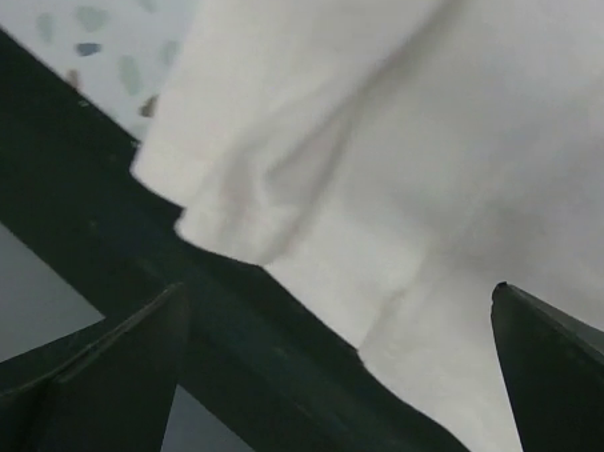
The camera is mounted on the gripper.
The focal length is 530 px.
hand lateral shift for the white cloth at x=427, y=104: Right by 0.03 m
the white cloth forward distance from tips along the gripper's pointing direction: 0.08 m
